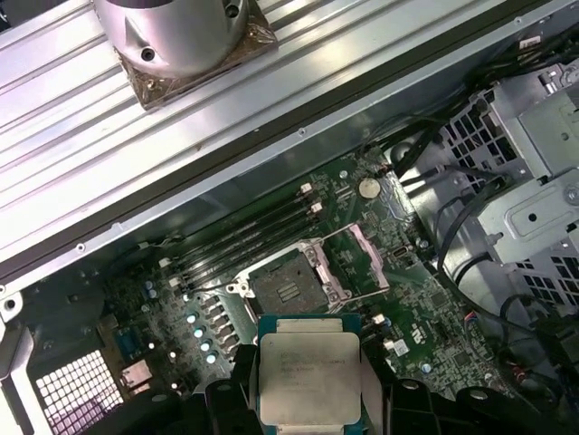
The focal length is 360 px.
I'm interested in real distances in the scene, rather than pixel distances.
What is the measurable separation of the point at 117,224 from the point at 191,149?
0.20 m

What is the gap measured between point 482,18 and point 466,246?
21.5 cm

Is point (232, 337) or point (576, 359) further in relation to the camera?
point (232, 337)

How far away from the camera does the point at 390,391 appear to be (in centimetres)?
11.4

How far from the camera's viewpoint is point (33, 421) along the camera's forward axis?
8.12 inches

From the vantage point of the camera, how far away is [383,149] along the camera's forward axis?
358 millimetres

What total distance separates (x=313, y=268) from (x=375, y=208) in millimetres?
83

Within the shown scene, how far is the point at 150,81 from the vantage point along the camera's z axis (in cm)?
36.9

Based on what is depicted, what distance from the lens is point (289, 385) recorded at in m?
0.15

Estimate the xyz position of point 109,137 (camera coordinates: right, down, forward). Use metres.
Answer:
(-0.188, -0.089, 0.378)

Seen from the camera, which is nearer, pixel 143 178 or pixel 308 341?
pixel 308 341

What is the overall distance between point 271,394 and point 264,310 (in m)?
0.19

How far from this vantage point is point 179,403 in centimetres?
10.6

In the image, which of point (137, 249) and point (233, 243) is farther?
point (233, 243)

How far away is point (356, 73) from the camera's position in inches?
14.74

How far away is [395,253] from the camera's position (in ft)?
1.08

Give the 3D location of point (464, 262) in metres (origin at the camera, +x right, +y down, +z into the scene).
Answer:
(0.174, 0.040, 0.351)
